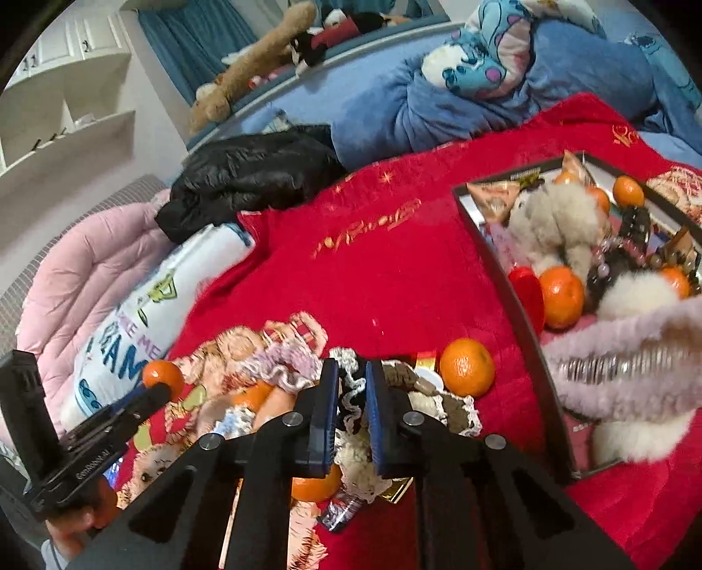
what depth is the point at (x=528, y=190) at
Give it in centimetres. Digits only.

22.1

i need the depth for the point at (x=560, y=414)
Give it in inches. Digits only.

3.2

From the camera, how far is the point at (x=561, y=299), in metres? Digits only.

0.125

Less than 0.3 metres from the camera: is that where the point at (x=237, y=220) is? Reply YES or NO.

NO.

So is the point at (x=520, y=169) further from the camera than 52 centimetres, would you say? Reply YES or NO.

NO.

